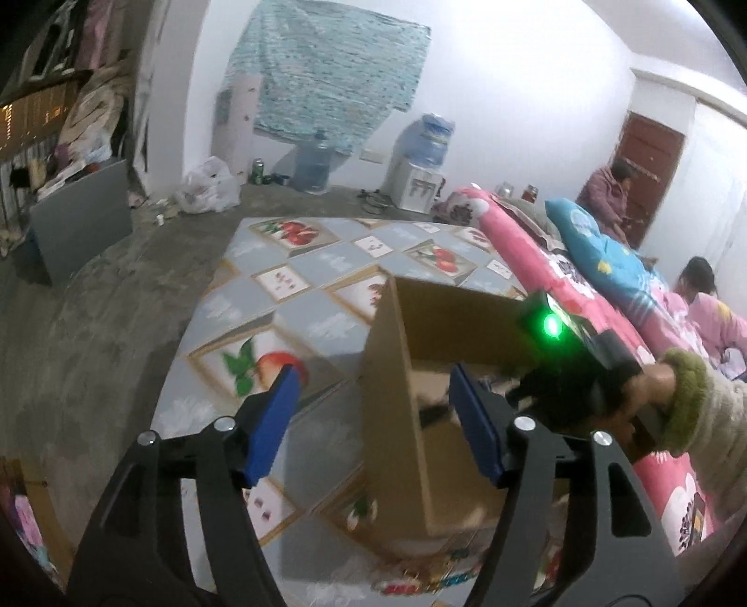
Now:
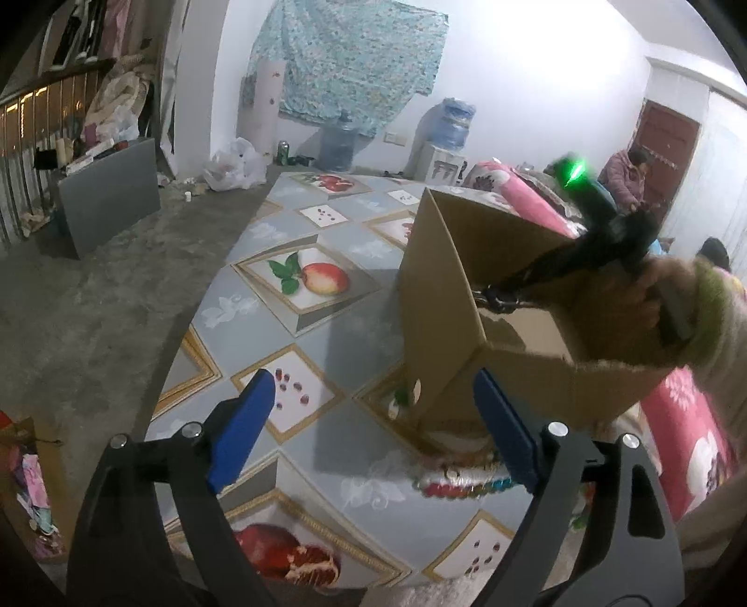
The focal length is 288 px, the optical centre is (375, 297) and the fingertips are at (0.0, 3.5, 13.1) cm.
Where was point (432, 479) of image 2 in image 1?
[389, 582]
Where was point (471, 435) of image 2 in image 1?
[429, 539]
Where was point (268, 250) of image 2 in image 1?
[221, 336]
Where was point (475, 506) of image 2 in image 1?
[432, 598]
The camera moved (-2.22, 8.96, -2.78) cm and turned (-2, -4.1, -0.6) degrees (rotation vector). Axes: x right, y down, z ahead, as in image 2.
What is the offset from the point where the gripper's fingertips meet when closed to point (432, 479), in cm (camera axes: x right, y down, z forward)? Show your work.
In image 1: (389, 582)
Lens distortion: too large to triangulate
Depth: about 18.1 cm
Right of the camera: about 4.3 cm
Down from the camera: about 13.7 cm
Offset = (right, down, depth) - fingertips = (4.3, 13.7, 18.1) - (0.0, 3.5, 13.1) = (4.3, 10.2, 5.0) cm
Between the fingers? no
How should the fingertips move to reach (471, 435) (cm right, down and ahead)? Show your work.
In image 1: (429, 539)
Lens distortion: too large to triangulate
Depth: about 21.6 cm
Right of the camera: about 8.3 cm
Down from the camera: about 11.9 cm
Offset = (right, down, depth) - fingertips = (8.3, 11.9, 21.6) - (0.0, 3.5, 13.1) = (8.3, 8.4, 8.5) cm
Between the fingers? no
